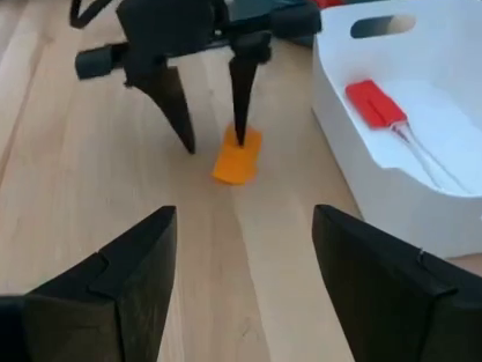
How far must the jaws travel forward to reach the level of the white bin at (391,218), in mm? Close to 94mm.
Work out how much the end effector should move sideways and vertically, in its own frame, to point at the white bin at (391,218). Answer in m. It's 0.095m right and 0.054m down in the gripper's frame.
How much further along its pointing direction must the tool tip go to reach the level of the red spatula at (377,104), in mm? Around 223mm to go.
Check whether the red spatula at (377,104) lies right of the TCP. Yes
